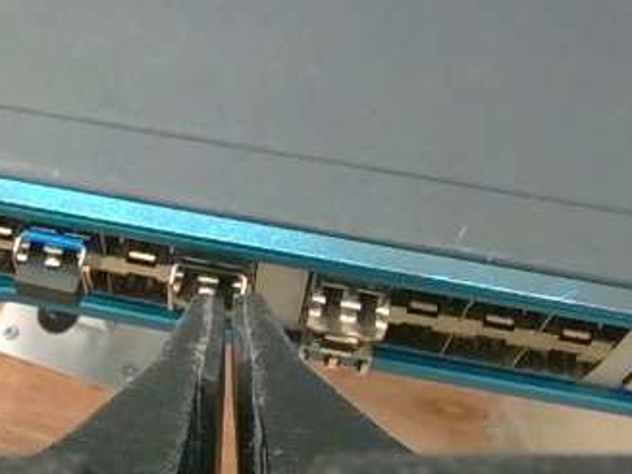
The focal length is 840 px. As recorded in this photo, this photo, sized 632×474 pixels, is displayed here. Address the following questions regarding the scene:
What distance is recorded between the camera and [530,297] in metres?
0.144

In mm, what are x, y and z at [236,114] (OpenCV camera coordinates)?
(-15, -23, 157)

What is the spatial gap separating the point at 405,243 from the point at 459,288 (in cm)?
1.2

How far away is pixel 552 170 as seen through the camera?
0.159 m

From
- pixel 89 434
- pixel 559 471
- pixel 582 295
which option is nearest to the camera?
pixel 559 471

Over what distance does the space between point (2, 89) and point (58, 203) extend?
0.096 ft

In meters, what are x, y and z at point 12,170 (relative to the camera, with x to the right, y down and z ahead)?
(-0.053, -0.012, 0.143)

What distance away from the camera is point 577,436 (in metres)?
0.434

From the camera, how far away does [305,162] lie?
0.153m

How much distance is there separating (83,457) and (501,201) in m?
0.096

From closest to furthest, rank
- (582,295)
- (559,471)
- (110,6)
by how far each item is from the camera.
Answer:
(559,471) → (582,295) → (110,6)

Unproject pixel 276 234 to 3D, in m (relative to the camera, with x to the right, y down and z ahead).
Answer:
(-0.007, -0.001, 0.143)

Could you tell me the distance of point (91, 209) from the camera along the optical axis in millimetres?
141

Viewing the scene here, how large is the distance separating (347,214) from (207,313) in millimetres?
30

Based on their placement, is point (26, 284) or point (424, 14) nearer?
point (26, 284)

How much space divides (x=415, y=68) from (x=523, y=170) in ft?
0.100

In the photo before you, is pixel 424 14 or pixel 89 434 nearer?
pixel 89 434

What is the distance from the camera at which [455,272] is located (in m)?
0.144

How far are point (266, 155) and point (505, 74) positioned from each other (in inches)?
2.12

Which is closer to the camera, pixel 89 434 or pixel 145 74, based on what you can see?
pixel 89 434

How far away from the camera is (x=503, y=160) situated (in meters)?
0.159

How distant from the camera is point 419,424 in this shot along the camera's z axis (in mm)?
422

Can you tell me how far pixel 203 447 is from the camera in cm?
9.1
